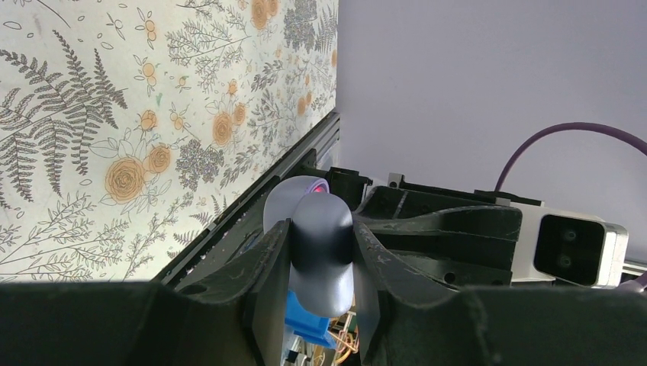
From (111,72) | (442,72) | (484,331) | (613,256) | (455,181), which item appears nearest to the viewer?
(484,331)

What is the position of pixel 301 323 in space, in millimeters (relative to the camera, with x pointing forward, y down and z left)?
(715, 300, 51)

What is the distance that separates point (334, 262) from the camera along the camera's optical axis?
134 millimetres

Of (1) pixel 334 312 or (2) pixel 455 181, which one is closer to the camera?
(1) pixel 334 312

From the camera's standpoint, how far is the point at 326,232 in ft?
0.428

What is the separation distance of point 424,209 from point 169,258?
0.277 m

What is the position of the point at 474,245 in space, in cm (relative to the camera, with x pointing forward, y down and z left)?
(21.0, 3.8, -9.6)

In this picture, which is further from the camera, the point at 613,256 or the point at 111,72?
the point at 111,72

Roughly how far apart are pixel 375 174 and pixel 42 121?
2.698 ft

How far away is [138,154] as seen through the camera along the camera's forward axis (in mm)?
293

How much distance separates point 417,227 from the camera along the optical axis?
0.199m

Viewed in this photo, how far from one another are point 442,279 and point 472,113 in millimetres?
694

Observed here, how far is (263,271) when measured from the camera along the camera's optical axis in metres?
0.089

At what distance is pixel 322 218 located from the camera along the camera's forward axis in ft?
0.431

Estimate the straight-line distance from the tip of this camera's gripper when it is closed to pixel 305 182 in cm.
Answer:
2.3

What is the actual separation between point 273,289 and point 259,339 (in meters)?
0.018

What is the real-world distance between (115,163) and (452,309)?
302 mm

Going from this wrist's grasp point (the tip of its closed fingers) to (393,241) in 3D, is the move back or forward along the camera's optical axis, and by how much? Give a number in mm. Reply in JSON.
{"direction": "forward", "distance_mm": 47}

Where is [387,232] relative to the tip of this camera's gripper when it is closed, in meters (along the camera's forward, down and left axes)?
(0.042, 0.008, -0.038)

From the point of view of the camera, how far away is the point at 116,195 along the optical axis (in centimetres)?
27.9

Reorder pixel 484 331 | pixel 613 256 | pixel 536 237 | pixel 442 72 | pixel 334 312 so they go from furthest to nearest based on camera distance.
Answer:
pixel 442 72 > pixel 536 237 > pixel 613 256 > pixel 334 312 > pixel 484 331

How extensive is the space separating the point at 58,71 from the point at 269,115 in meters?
0.317

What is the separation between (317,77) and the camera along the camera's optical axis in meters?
0.696

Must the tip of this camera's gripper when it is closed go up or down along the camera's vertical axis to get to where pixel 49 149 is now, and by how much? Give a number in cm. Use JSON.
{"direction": "up", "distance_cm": 4.4}

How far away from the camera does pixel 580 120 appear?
72.9 centimetres

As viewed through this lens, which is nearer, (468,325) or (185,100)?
(468,325)

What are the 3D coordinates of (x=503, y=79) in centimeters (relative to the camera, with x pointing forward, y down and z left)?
(73.9, -24.3, -40.7)
